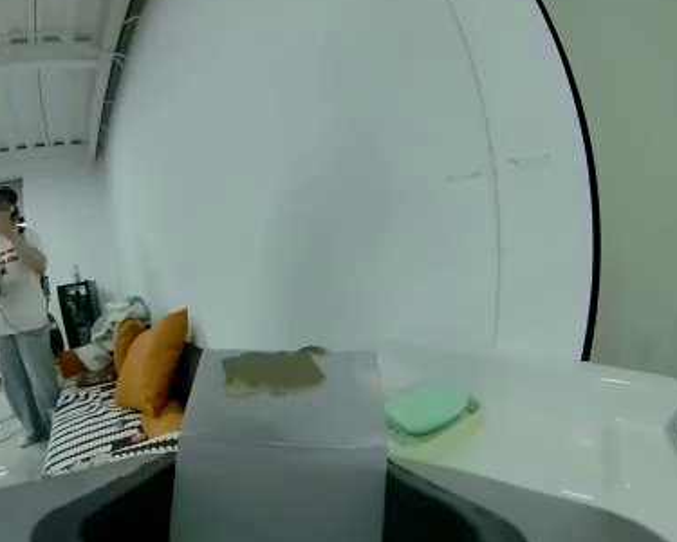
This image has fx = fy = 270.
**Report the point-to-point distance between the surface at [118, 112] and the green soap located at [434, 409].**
277.6 centimeters

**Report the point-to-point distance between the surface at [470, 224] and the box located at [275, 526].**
32.2 centimeters

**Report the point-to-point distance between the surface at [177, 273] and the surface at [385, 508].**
111.5 centimeters

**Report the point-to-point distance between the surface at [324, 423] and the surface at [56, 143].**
440.1 centimeters

